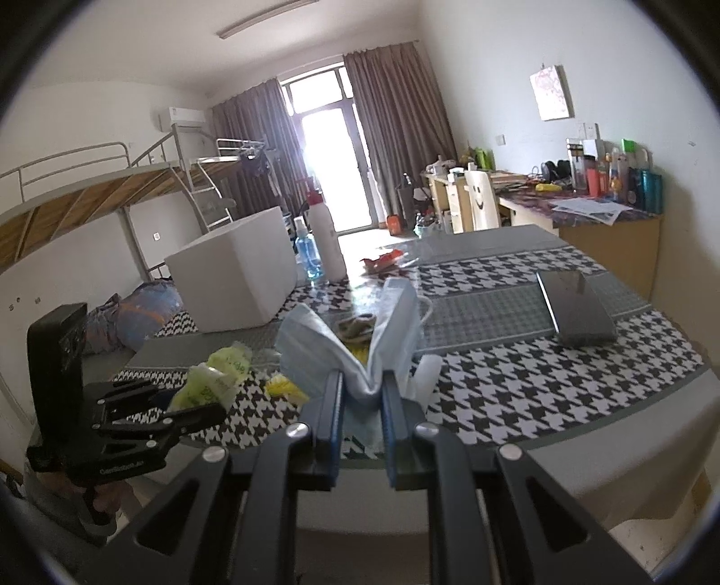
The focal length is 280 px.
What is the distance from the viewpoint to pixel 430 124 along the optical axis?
304.3 centimetres

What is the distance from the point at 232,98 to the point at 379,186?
2.724 metres

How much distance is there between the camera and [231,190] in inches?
144.83

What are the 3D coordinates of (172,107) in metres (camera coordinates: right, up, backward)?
(-2.352, 2.506, -2.150)

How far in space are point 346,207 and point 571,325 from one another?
398.1 cm

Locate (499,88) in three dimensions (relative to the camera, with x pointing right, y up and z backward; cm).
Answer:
(102.7, 160.8, -135.4)

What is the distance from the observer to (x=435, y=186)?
2.454m

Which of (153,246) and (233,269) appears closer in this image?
(233,269)

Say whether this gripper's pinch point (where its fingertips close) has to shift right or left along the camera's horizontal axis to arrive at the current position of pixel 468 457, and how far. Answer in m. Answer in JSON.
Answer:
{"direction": "right", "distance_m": 0.027}

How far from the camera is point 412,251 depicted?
1.817 ft

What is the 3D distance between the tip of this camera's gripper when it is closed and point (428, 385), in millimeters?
117

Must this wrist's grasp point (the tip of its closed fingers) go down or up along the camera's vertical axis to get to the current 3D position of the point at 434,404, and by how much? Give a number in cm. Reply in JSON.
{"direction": "down", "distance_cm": 4.5}

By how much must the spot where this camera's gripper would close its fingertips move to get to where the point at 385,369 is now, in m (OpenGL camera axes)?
(0.011, 0.007, -0.001)

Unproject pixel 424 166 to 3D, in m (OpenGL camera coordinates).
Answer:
(0.882, 1.917, -3.343)

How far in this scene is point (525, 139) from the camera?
134.3 centimetres

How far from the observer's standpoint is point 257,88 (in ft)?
9.498

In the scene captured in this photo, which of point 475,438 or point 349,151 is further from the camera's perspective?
point 349,151

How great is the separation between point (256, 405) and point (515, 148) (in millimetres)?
2180

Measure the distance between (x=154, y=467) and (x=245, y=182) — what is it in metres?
4.330

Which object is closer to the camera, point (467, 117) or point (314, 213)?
point (314, 213)

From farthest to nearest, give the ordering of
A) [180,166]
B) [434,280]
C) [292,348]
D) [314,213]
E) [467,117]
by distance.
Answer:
[467,117]
[180,166]
[314,213]
[434,280]
[292,348]

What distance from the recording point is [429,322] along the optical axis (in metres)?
0.323

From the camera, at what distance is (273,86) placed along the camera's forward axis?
287.9cm

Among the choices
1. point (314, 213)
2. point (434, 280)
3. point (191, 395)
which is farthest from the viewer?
point (314, 213)

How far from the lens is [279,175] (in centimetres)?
345.0

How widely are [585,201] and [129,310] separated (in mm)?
2124

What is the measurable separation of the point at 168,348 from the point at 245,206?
156.17 inches
